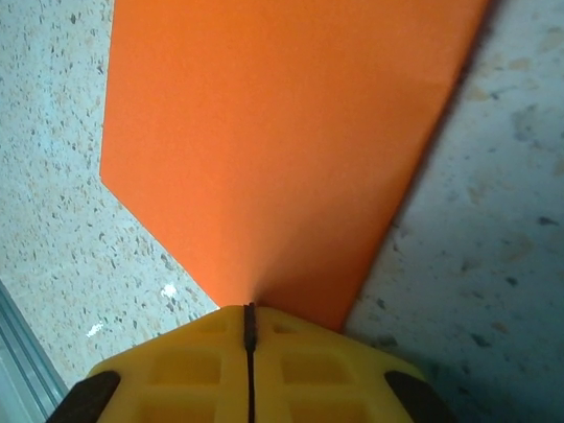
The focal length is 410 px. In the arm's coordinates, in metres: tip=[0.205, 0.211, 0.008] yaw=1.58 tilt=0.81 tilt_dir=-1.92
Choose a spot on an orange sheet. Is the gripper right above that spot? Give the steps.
Orange sheet: at (288, 54)
Spot straight below the gripper: (260, 322)
Offset right in the picture ≈ 0.009 m
Offset up in the picture ≈ 0.060 m
Picture right, in the arm's axes = (cos(yaw), sin(yaw)) = (cos(1.58), sin(1.58)) = (-0.009, 1.000)
Picture up, in the arm's axes = (-sin(yaw), cos(yaw)) = (-1.000, -0.009)
Move = offset right × picture right + offset up × picture up = 0.009 × (-0.009, 1.000) + 0.060 × (-1.000, -0.009) = (-0.060, 0.008) m
New position = tip + move = (0.205, 0.211) + (-0.060, 0.008) = (0.145, 0.219) m
Distance to move = √((-0.060)² + 0.008²) = 0.061 m
Lined up (within 0.02 m)? 0.061 ≥ 0.02, so no
